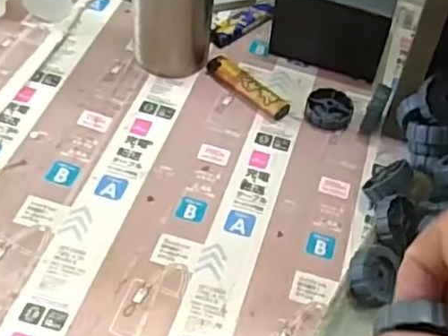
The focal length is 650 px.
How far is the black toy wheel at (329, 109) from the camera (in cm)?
53.7
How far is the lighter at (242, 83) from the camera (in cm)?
54.0
